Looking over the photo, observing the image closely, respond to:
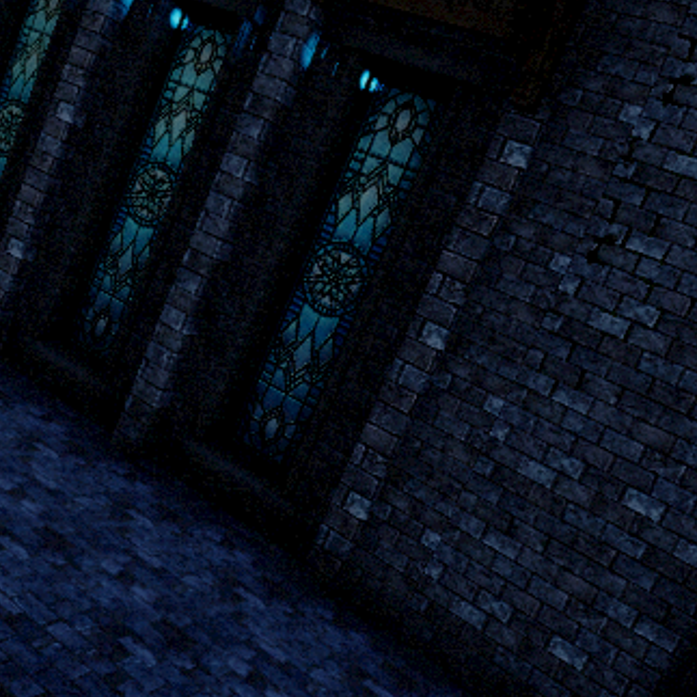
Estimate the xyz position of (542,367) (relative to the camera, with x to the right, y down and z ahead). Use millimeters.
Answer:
(1867, 188, 6520)

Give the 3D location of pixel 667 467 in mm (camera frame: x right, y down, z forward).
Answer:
(2842, 1055, 5991)

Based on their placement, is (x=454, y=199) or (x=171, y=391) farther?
(x=171, y=391)

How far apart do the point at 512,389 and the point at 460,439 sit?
718 mm

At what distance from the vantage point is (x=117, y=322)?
371 inches

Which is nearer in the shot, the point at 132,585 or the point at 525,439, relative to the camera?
the point at 132,585

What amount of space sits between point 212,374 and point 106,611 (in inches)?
134

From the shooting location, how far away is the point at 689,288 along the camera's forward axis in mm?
6009

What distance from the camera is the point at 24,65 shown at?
10525 millimetres

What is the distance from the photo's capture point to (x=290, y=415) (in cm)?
819

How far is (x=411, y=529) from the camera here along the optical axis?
6987 millimetres

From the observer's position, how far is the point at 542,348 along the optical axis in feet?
21.4

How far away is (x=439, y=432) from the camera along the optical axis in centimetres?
693

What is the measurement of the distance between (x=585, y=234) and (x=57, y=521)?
5.63 meters

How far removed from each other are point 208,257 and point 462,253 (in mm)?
3101

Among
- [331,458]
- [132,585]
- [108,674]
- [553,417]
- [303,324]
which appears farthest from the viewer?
[303,324]

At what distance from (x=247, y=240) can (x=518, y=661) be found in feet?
17.8

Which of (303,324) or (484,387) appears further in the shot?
(303,324)

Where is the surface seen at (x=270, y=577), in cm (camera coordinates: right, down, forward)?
(-79, 236, 713)

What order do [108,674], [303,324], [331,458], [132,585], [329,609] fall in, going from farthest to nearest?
[303,324]
[331,458]
[329,609]
[132,585]
[108,674]

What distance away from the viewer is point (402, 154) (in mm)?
7782

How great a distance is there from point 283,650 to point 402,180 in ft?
16.4

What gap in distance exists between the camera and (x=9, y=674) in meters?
4.54
